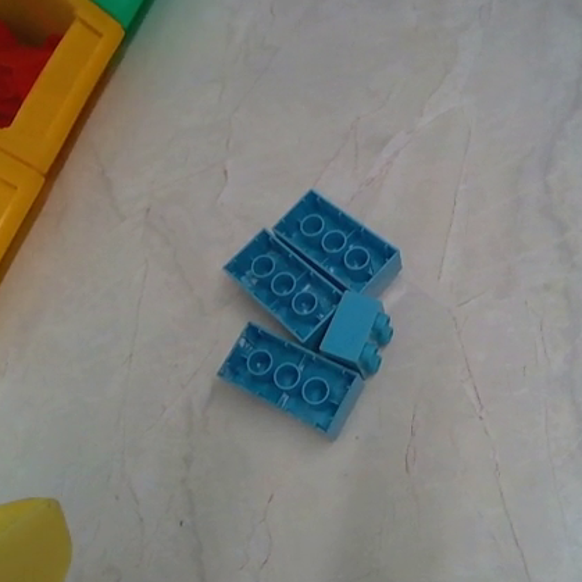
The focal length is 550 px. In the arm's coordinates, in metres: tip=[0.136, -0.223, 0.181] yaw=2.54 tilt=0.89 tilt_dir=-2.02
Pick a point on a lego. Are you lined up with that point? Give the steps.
Lego: pixel (360, 329)
Where the gripper would land, going straight down: (409, 548)
Gap right in the image ≈ -0.014 m
Gap up in the image ≈ 0.093 m
Image right, in the arm's axes = (cos(yaw), sin(yaw)) = (cos(2.54), sin(2.54)) = (-0.824, 0.566)
Image up, in the arm's axes = (-sin(yaw), cos(yaw)) = (-0.566, -0.824)
Move = gap right × image right + gap up × image up = -0.014 × (-0.824, 0.566) + 0.093 × (-0.566, -0.824) = (-0.041, -0.085) m
Goal = tip + move = (0.136, -0.223) + (-0.041, -0.085) = (0.095, -0.308) m
Length of the move = √((-0.041)² + (-0.085)²) = 0.094 m
Lined up (within 0.02 m)? 0.094 ≥ 0.02, so no
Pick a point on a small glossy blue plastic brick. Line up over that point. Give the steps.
Small glossy blue plastic brick: pixel (274, 368)
Where the gripper would land, going straight down: (409, 548)
Gap right in the image ≈ -0.058 m
Gap up in the image ≈ 0.081 m
Image right, in the arm's axes = (cos(yaw), sin(yaw)) = (cos(2.54), sin(2.54)) = (-0.824, 0.566)
Image up, in the arm's axes = (-sin(yaw), cos(yaw)) = (-0.566, -0.824)
Move = gap right × image right + gap up × image up = -0.058 × (-0.824, 0.566) + 0.081 × (-0.566, -0.824) = (0.002, -0.100) m
Goal = tip + move = (0.136, -0.223) + (0.002, -0.100) = (0.138, -0.323) m
Length of the move = √(0.002² + (-0.100)²) = 0.100 m
Lined up before moving (within 0.02 m)? 0.100 ≥ 0.02, so no
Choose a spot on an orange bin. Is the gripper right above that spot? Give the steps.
Orange bin: pixel (39, 13)
Where the gripper would land, going straight down: (409, 548)
Gap right in the image ≈ -0.222 m
Gap up in the image ≈ 0.332 m
Image right, in the arm's axes = (cos(yaw), sin(yaw)) = (cos(2.54), sin(2.54)) = (-0.824, 0.566)
Image up, in the arm's axes = (-sin(yaw), cos(yaw)) = (-0.566, -0.824)
Move = gap right × image right + gap up × image up = -0.222 × (-0.824, 0.566) + 0.332 × (-0.566, -0.824) = (-0.005, -0.399) m
Goal = tip + move = (0.136, -0.223) + (-0.005, -0.399) = (0.131, -0.622) m
Length of the move = √((-0.005)² + (-0.399)²) = 0.399 m
Lined up (within 0.02 m)? 0.399 ≥ 0.02, so no
